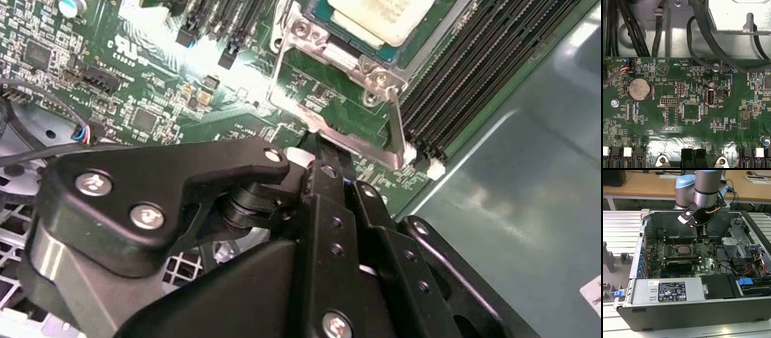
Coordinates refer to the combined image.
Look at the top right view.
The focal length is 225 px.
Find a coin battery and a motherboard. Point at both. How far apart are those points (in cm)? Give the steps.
Coin battery: at (638, 88), depth ≈ 20.5 cm
Motherboard: at (688, 97), depth ≈ 21.0 cm
Gap in the image plane ≈ 4.7 cm
Depth gap = 21.0 − 20.5 = 0.5 cm
Straight-line distance = √(gap in the image plane² + depth gap²) = √(4.7² + 0.5²) = 4.7 cm
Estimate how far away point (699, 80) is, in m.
0.21
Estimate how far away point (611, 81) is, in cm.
21.2
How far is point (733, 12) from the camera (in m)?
0.13
